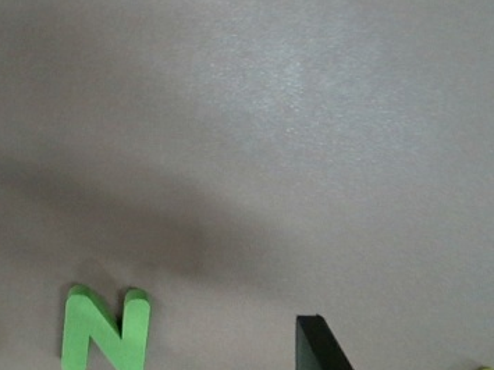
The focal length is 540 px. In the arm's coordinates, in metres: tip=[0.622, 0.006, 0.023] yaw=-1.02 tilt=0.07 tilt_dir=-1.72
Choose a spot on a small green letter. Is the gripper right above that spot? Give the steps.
Small green letter: pixel (89, 322)
Where the gripper would land: (138, 287)
Offset right in the image ≈ -0.017 m
Offset up in the image ≈ -0.011 m
Image right, in the arm's axes = (cos(yaw), sin(yaw)) = (cos(-1.02), sin(-1.02)) = (0.523, -0.852)
Image up, in the arm's axes = (-sin(yaw), cos(yaw)) = (0.852, 0.523)
Move = offset right × image right + offset up × image up = -0.017 × (0.523, -0.852) + (-0.011) × (0.852, 0.523) = (-0.018, 0.009) m
Goal = tip + move = (0.622, 0.006) + (-0.018, 0.009) = (0.604, 0.015) m
Distance to move = √((-0.018)² + 0.009²) = 0.02012 m
Lined up (within 0.02 m)? 0.02012 ≥ 0.02, so no
